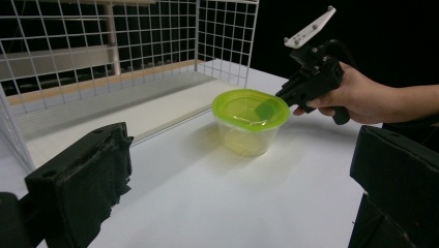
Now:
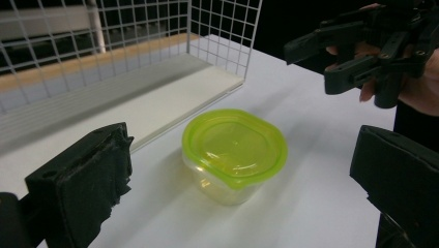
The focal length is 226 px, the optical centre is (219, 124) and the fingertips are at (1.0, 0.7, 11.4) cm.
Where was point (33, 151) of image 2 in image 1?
[58, 136]
